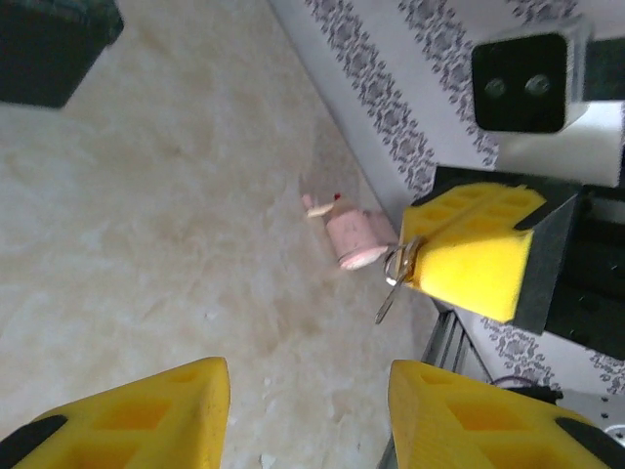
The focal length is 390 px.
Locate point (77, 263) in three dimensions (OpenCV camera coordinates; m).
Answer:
(-0.144, 0.016, 0.240)

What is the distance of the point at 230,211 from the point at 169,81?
14.6 centimetres

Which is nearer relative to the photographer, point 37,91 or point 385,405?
point 37,91

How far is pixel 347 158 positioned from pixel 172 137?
35.4 centimetres

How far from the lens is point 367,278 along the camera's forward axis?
52.3 centimetres

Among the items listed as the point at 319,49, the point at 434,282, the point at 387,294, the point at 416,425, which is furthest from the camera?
the point at 319,49

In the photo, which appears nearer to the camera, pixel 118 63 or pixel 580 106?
pixel 580 106

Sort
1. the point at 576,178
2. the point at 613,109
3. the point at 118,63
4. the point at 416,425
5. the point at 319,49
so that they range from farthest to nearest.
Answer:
the point at 319,49
the point at 118,63
the point at 576,178
the point at 613,109
the point at 416,425

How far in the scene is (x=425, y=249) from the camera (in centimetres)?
13.1

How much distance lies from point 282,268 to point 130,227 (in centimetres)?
15.9

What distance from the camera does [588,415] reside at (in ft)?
1.180

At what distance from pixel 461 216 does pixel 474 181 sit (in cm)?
4.8

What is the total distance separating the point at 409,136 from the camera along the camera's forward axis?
2.271 ft

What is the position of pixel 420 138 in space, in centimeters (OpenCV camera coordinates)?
(20.4, -17.8, 68.5)

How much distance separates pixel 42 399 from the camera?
0.649 ft

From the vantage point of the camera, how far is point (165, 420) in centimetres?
6.4

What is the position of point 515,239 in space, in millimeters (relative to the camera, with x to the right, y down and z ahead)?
(69, 1, 127)

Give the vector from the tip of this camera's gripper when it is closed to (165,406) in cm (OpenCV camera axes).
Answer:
(-2.7, -0.3, -2.3)

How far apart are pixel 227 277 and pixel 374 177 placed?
18.91 inches

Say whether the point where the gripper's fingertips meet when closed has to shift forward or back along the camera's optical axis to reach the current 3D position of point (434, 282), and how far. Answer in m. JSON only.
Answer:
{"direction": "forward", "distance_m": 0.039}

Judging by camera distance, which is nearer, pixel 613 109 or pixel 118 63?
pixel 613 109

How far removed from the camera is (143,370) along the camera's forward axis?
0.243m

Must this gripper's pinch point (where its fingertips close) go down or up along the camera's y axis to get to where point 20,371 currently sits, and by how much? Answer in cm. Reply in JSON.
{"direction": "down", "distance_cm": 3.5}

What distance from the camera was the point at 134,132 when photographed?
1.047 ft

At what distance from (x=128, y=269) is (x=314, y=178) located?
1.032 feet

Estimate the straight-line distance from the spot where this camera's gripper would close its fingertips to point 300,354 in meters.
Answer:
0.276

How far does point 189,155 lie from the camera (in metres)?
0.359
